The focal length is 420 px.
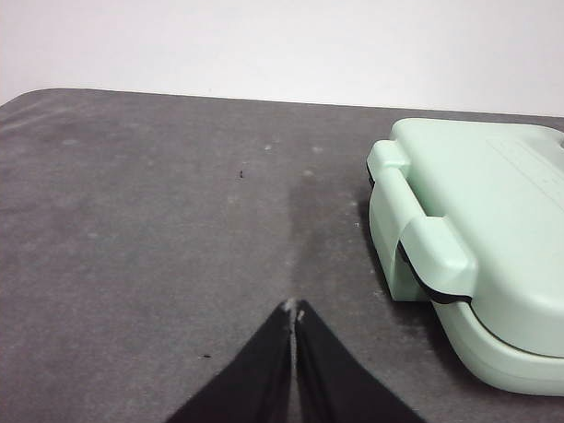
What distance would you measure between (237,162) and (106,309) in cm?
25.0

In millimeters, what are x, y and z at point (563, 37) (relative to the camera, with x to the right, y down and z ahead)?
(450, -279, 659)

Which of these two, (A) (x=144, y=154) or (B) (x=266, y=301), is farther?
(A) (x=144, y=154)

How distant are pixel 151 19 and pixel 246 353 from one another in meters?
0.661

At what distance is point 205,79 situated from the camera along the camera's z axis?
0.686 meters

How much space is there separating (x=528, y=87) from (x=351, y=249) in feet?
1.810

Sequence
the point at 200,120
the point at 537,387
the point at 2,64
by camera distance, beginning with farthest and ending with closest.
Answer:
1. the point at 2,64
2. the point at 200,120
3. the point at 537,387

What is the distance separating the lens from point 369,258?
0.348 metres

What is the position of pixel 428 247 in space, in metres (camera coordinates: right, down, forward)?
(0.084, 0.020, 0.236)

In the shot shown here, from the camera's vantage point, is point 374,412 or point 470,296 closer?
point 374,412

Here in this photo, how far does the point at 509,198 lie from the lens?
0.263 m

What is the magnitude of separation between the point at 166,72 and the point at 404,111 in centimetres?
39.5

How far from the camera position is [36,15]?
0.632 meters

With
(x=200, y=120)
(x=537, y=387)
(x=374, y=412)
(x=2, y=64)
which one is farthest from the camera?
(x=2, y=64)

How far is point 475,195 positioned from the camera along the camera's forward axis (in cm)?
26.6

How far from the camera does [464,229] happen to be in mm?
240

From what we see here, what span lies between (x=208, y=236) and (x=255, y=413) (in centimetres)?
29.8

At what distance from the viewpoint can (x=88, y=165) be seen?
1.518ft

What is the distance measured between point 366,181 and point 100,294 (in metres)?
0.295

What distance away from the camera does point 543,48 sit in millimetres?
668

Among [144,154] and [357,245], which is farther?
[144,154]

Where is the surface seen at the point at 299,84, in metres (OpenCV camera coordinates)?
(0.030, -0.211, 0.694)

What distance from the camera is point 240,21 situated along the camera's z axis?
0.643m
